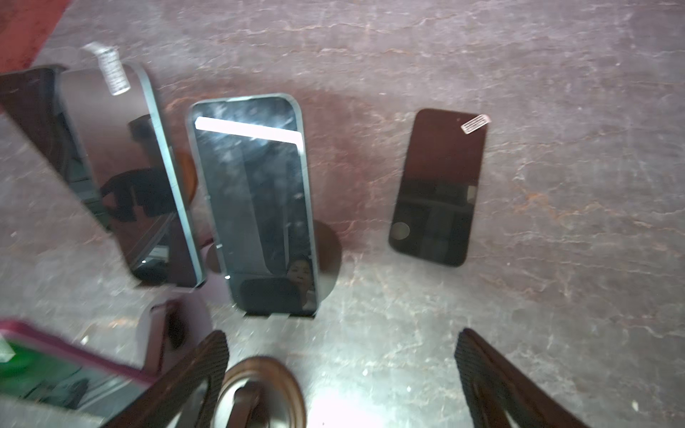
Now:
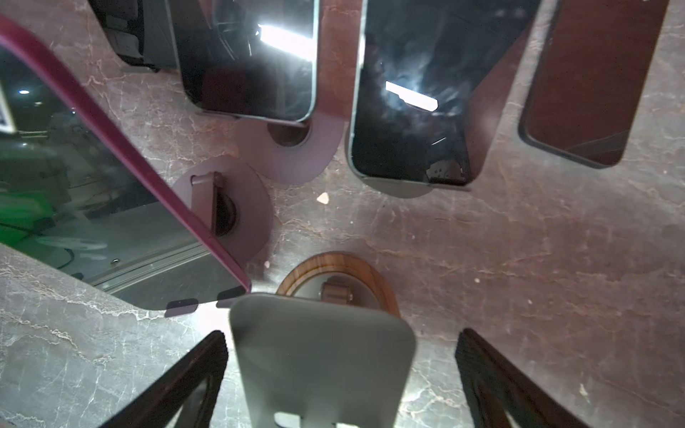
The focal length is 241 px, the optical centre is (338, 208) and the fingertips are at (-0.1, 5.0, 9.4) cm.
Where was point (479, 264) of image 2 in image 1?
[365, 358]
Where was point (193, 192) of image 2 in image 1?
[151, 321]
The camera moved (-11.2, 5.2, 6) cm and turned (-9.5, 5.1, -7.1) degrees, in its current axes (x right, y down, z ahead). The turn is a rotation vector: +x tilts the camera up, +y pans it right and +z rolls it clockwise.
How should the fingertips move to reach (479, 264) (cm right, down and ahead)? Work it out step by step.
Match in image 1: (365, 358)
Lens distortion: small
Without the rotation = (365, 358) rotated by (9.5, -5.1, 7.1) degrees = (327, 308)
Parallax in x = 327 - 479 = -152 px
Pixels from centre = 327 - 338 = -11 px
Depth = (focal length * move right - pixels from centre * move ahead) / parallax = (241 * (-11.2) - (-11) * 6) / (-152) = (-2699.2 - (-66)) / (-152) = -2633.2 / (-152) = 17.3 cm
Right of the camera: about 10.1 cm
Down from the camera: about 3.8 cm
From the fingertips = (right, down, depth) - fingertips = (10.1, 3.8, 17.3) - (-0.1, 5.0, 9.4) = (10.2, -1.2, 7.9) cm
Between the fingers? no
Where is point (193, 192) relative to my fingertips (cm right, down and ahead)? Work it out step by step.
Match in image 1: (151, 321)
Lens distortion: small
Without the rotation = (151, 321) rotated by (9.5, -5.1, 7.1) degrees = (115, 257)
Parallax in x = 115 - 193 = -78 px
Pixels from centre = 115 - 338 = -223 px
Depth = (focal length * move right - pixels from centre * move ahead) / parallax = (241 * (-11.2) - (-223) * 6) / (-78) = (-2699.2 - (-1338)) / (-78) = -1361.2 / (-78) = 17.5 cm
Right of the camera: about -10.6 cm
Down from the camera: about -1.0 cm
From the fingertips = (right, down, depth) - fingertips = (-10.6, -1.0, 17.5) - (-0.1, 5.0, 9.4) = (-10.5, -6.0, 8.1) cm
Between the fingers? no
